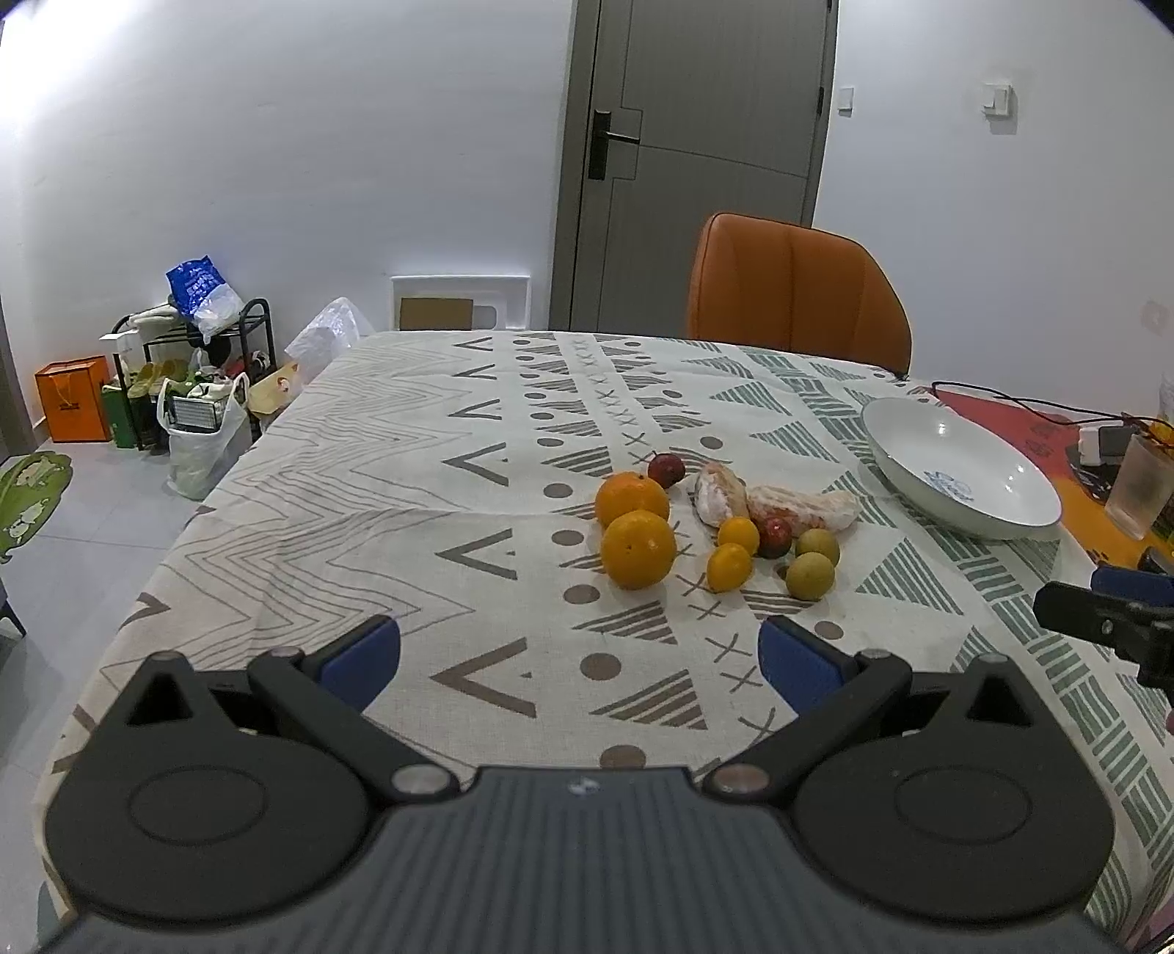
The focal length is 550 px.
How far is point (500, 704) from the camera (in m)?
0.22
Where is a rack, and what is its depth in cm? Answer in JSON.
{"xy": [246, 323], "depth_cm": 153.9}
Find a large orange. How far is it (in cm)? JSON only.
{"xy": [625, 492], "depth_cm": 30.5}
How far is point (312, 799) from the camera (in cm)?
5.1
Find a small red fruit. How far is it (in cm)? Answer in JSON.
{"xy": [776, 534], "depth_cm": 30.4}
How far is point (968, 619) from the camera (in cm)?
27.3
